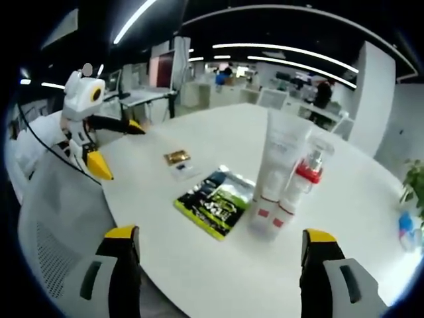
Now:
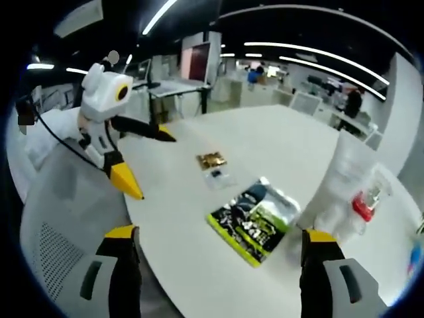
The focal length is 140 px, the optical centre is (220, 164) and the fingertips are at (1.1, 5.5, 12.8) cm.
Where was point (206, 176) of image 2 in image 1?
[172, 170]
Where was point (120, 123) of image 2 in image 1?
[96, 122]
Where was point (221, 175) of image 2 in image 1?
[185, 168]
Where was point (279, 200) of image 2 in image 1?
[239, 183]
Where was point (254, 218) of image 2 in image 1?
[215, 199]
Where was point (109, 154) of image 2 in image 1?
[86, 145]
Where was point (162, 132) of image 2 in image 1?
[132, 125]
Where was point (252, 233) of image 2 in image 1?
[214, 211]
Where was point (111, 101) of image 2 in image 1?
[87, 102]
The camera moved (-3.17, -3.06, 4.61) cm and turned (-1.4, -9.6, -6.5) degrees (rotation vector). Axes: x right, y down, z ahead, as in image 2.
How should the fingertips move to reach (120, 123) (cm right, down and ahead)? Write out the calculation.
Match in image 1: (96, 122)
Lens distortion: too large to triangulate
Depth by eye ≈ 18.3 cm
Right of the camera ≈ -16.7 cm
Down from the camera ≈ -6.8 cm
From the fingertips = (right, down, depth) - fingertips = (-16.7, -6.8, 18.3) - (1.1, 5.5, 12.8) = (-17.8, -12.3, 5.5) cm
Between the fingers? no
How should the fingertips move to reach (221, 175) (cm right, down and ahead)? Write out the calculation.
Match in image 1: (185, 168)
Lens distortion: small
With the camera's turn undone = (185, 168) rotated by (1.4, 9.6, 6.5) degrees = (209, 162)
Parallax in y = 162 - 175 = -13 px
Pixels from centre = 162 - 164 = -2 px
Depth = (focal length · move down - pixels from centre · move ahead) / parallax = (140 · (-3.06) - (-2) · 4.61) / (-13) = (-428.4 - (-9.22)) / (-13) = -419.18 / (-13) = 32.2 cm
Right of the camera = (x - centre x) · depth / focal length = (221 - 220) · 32.2 / 140 = 0.2 cm
Down from the camera = (y - centre y) · depth / focal length = (175 - 164) · 32.2 / 140 = 2.5 cm
From the fingertips = (right, down, depth) - fingertips = (0.2, 2.5, 32.2) - (1.1, 5.5, 12.8) = (-0.9, -3.0, 19.4) cm
Between the fingers? no
